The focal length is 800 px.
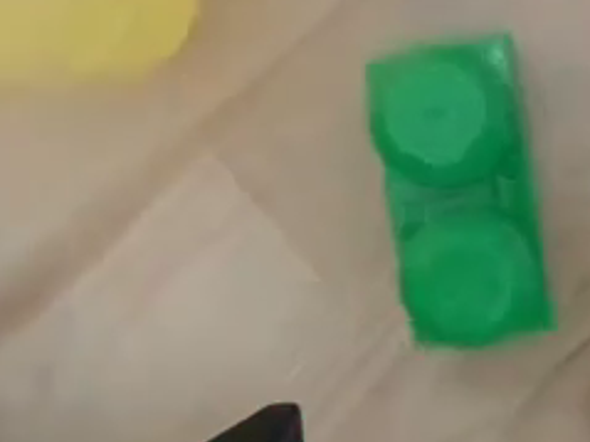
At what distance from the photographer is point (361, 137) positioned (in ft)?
0.614

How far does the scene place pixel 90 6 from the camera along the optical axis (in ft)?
0.666

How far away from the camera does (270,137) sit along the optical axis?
0.193m

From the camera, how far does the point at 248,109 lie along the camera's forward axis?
0.638 ft

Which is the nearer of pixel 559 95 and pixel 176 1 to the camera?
pixel 559 95

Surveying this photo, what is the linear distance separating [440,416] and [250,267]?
5.8cm

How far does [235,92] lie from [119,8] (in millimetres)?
33

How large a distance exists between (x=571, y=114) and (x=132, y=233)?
108 mm

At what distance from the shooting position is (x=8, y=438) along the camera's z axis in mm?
219

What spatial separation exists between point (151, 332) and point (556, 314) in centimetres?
9.9

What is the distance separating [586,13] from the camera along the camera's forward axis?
0.171 metres

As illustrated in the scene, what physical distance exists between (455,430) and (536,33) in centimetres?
9.4

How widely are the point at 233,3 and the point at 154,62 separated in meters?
0.023

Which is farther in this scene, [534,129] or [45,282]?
[45,282]

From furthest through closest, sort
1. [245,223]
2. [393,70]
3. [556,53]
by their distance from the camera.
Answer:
1. [245,223]
2. [556,53]
3. [393,70]

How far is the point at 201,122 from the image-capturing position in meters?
0.198

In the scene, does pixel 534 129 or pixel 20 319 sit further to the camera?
pixel 20 319

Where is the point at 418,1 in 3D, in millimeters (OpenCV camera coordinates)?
(28, -49, 182)

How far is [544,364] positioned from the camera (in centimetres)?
17.9

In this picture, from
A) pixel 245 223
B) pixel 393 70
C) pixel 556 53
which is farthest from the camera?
pixel 245 223

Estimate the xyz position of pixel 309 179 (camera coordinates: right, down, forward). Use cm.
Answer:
(0.4, -1.0, 19.1)

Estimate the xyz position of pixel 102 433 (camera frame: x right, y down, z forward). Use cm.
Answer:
(-4.8, 5.5, 21.1)

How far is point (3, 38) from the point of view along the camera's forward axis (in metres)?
0.210
